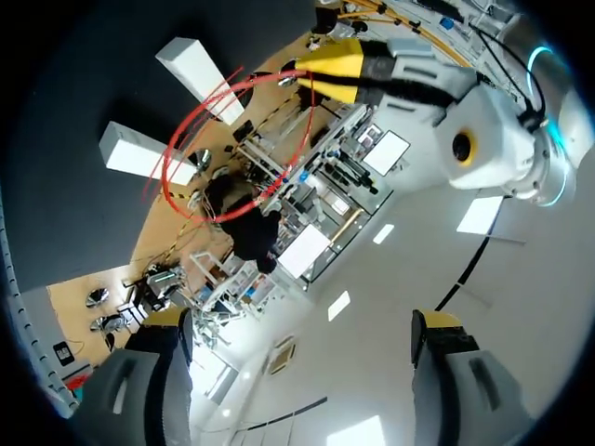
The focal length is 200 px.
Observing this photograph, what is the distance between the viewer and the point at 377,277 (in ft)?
10.511

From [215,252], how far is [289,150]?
2.520 metres

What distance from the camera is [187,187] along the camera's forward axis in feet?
5.649

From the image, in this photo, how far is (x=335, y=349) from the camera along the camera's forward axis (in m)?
2.415

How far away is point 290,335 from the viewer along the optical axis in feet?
14.219

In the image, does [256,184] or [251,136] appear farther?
[256,184]

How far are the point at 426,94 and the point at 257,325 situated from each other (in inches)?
224.17

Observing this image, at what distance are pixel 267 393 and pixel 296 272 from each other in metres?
2.545

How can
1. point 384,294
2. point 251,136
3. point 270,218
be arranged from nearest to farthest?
point 270,218 → point 251,136 → point 384,294

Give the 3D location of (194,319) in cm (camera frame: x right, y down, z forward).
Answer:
(-158.4, 135.1, 234.1)

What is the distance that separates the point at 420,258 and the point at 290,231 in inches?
73.62

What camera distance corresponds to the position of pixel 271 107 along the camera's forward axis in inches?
73.47

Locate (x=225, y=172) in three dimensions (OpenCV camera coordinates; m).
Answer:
(-0.879, -0.629, 2.059)

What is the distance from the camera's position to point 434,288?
1699mm

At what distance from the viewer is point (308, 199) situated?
338.6cm

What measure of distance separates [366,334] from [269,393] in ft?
7.077

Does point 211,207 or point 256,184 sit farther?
point 256,184

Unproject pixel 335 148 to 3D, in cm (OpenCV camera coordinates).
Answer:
(34.2, -82.8, 191.5)

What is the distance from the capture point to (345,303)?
3.489 m

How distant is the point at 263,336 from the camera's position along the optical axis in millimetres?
4855

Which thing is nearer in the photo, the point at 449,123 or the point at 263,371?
the point at 449,123

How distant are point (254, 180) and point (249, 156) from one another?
94.5 cm

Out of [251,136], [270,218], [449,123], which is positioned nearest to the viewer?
[449,123]
